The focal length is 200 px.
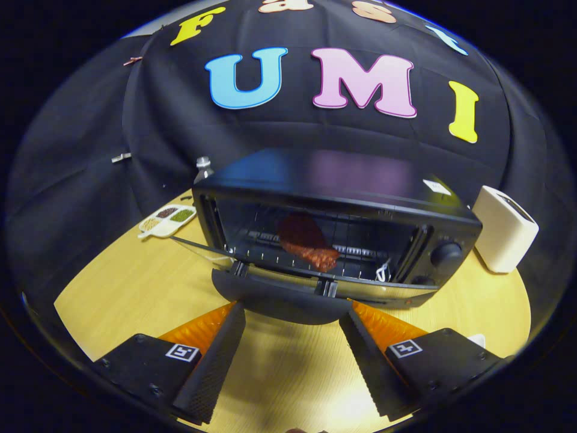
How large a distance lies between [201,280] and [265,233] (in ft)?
0.501

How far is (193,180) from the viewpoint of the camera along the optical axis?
76.8cm

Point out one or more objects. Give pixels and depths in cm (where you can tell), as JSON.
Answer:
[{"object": "toaster oven", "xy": [338, 225]}, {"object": "white toaster", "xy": [505, 228]}, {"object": "divided dish", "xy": [167, 219], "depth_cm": 46.6}, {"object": "wooden table", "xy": [139, 288], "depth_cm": 27.0}]

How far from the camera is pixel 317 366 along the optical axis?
17.2 centimetres

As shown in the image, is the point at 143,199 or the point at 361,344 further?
the point at 143,199

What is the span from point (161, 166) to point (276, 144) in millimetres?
526

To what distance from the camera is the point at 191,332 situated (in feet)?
0.280

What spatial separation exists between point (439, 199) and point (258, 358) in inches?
12.05

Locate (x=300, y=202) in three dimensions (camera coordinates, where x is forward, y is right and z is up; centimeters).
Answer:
(18.2, 1.1, 1.4)

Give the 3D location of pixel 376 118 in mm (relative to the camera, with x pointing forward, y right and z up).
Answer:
(538, 294, 381)

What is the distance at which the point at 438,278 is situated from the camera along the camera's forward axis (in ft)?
0.574

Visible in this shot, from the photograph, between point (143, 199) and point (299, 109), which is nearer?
point (299, 109)

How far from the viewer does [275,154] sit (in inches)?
12.87

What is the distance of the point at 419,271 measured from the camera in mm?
179

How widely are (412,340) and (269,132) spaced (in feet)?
2.355

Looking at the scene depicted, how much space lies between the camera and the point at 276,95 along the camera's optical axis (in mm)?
562

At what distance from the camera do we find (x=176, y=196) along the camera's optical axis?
814 millimetres

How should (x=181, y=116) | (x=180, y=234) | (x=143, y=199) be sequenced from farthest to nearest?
(x=143, y=199)
(x=181, y=116)
(x=180, y=234)
